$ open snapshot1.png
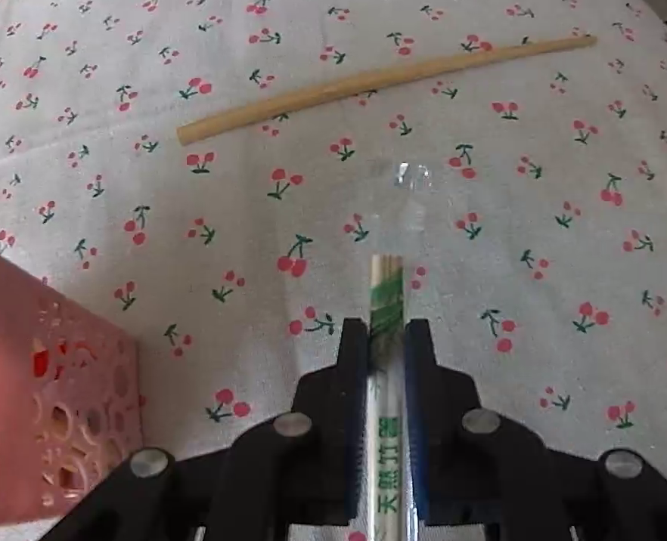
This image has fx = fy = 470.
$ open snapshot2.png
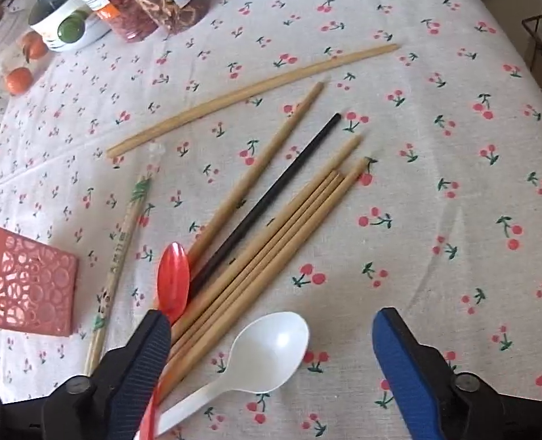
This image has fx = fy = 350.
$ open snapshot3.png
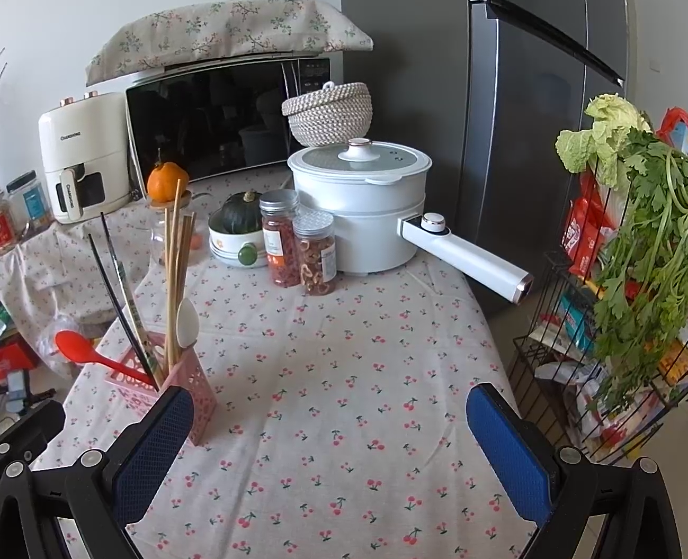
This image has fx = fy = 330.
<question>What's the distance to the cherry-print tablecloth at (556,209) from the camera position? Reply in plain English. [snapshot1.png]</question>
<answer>Roughly 188 mm.</answer>
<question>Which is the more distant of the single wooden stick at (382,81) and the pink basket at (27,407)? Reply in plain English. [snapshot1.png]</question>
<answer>The single wooden stick is the more distant one.</answer>
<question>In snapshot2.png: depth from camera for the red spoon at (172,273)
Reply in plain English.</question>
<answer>Around 194 mm.</answer>
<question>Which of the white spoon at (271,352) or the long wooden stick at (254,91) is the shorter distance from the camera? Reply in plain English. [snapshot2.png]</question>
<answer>The white spoon is the nearer one.</answer>
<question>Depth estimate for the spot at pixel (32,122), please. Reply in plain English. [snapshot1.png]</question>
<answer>215 mm, roughly.</answer>
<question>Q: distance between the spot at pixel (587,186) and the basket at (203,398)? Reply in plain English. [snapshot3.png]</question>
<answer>Roughly 537 mm in a straight line.</answer>
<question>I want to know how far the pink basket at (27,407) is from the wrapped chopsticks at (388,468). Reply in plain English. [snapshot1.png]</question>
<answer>It's about 94 mm.</answer>
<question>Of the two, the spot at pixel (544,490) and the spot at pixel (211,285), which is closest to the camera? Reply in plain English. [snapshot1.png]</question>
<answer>Should be the spot at pixel (544,490).</answer>
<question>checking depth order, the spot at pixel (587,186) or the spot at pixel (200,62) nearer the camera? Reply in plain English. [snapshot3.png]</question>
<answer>The spot at pixel (587,186), I think.</answer>
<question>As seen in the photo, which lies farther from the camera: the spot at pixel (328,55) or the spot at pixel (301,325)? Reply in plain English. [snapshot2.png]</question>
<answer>It's the spot at pixel (328,55).</answer>
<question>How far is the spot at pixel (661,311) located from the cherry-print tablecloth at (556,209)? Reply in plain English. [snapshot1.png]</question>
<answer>It comes to 69 mm.</answer>
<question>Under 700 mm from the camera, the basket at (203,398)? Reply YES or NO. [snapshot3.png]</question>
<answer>YES</answer>
